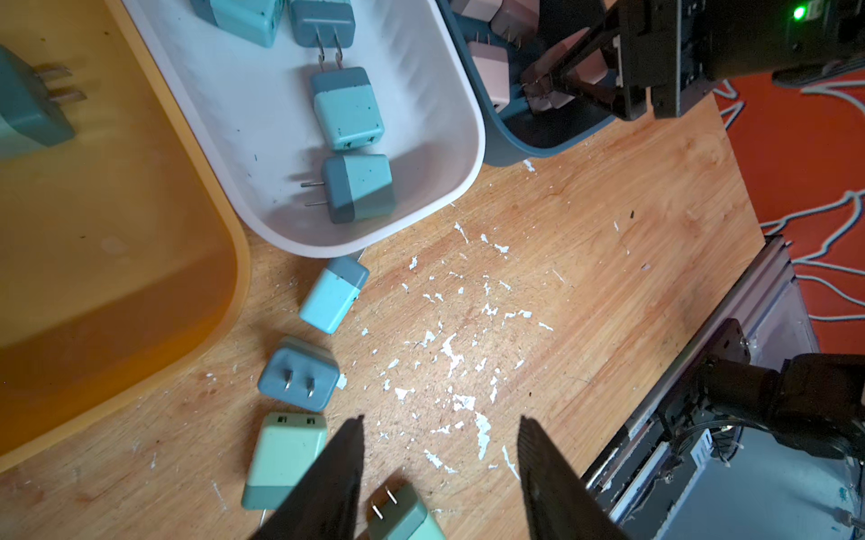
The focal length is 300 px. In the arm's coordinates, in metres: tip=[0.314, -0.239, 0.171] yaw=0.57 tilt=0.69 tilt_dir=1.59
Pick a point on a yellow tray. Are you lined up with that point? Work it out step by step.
Yellow tray: at (117, 233)
Going straight down, the gripper lands at: (359, 351)
Offset right in the image ≈ -0.144 m
Offset up in the image ≈ 0.076 m
Image right, in the arm's axes = (cos(yaw), sin(yaw)) = (cos(0.57), sin(0.57)) = (0.842, 0.540)
Image up, in the arm's axes = (-sin(yaw), cos(yaw)) = (-0.540, 0.842)
Move = offset right × image right + offset up × image up = -0.144 × (0.842, 0.540) + 0.076 × (-0.540, 0.842) = (-0.162, -0.014) m
Goal = tip + move = (0.314, -0.239) + (-0.162, -0.014) = (0.152, -0.253) m
Length of the move = √((-0.162)² + (-0.014)²) = 0.163 m
Lined up (within 0.02 m)? 0.163 ≥ 0.02, so no
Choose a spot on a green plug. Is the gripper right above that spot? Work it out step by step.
Green plug: at (404, 517)
Going straight down, the gripper lands at: (359, 351)
Offset right in the image ≈ 0.030 m
Offset up in the image ≈ -0.106 m
Image right, in the arm's axes = (cos(yaw), sin(yaw)) = (cos(0.57), sin(0.57)) = (0.842, 0.540)
Image up, in the arm's axes = (-sin(yaw), cos(yaw)) = (-0.540, 0.842)
Move = offset right × image right + offset up × image up = 0.030 × (0.842, 0.540) + (-0.106) × (-0.540, 0.842) = (0.082, -0.073) m
Goal = tip + move = (0.314, -0.239) + (0.082, -0.073) = (0.396, -0.312) m
Length of the move = √(0.082² + (-0.073)²) = 0.110 m
Lined up (within 0.02 m)? 0.110 ≥ 0.02, so no
